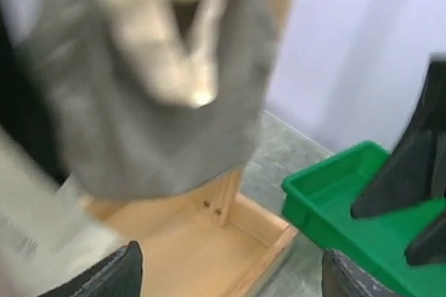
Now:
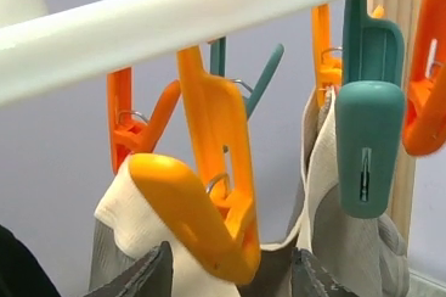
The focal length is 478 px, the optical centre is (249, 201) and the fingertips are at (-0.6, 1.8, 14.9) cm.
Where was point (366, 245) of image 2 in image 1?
[252, 22]
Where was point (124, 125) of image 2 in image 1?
out of view
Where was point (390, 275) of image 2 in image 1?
[262, 54]
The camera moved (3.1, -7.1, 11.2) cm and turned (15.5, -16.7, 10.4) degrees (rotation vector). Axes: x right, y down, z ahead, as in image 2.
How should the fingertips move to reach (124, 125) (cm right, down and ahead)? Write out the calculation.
Same point in image 1: out of view, so can't triangulate
Estimated depth ≈ 21.2 cm
Right of the camera = (x − centre x) × depth ÷ focal length = (124 − 249) × 21.2 ÷ 478 = -5.5 cm
Down from the camera = (y − centre y) × depth ÷ focal length = (125 − 201) × 21.2 ÷ 478 = -3.4 cm
From the fingertips = (right, down, depth) − fingertips = (-5.5, -3.4, 21.2) − (-0.6, 1.8, 14.9) = (-4.9, -5.2, 6.3) cm
Is that point where the fingertips would close? no
